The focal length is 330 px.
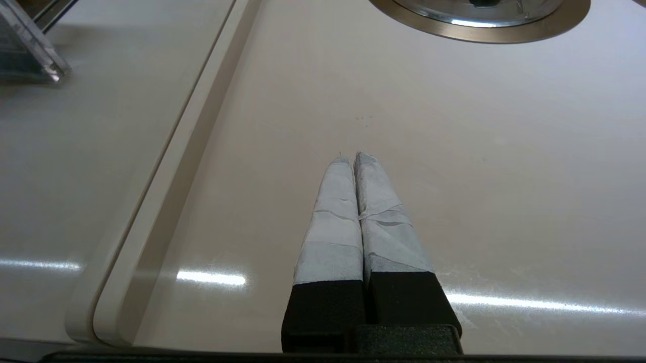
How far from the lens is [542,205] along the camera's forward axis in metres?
0.260

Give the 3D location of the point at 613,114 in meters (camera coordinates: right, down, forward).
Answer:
(0.281, -0.068, 0.314)

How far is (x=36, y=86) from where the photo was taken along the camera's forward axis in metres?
0.349

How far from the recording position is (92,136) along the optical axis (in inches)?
12.10

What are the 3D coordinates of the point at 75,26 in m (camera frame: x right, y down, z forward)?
(-0.311, -0.200, 0.408)

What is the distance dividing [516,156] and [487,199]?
0.059m

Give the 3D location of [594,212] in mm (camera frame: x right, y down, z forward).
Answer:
(214, 21, 256)

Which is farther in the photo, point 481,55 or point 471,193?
point 481,55

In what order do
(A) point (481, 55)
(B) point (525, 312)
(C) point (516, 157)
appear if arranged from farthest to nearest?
(A) point (481, 55) > (C) point (516, 157) > (B) point (525, 312)

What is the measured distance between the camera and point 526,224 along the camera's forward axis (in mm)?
252

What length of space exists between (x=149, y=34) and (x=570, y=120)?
47.1 centimetres

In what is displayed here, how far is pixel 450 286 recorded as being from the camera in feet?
0.741

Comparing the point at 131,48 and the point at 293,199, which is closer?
the point at 293,199

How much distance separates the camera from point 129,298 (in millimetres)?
198

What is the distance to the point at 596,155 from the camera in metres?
0.289

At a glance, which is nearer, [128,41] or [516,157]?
[516,157]

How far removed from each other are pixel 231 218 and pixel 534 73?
0.344 metres

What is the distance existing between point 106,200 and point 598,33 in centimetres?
55.1

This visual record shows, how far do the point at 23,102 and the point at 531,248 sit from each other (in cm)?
49.2

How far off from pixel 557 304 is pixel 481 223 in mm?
71

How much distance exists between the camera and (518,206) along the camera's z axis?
0.854 ft

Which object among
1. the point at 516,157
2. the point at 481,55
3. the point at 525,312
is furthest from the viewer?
the point at 481,55

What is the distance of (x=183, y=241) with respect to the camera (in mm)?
251
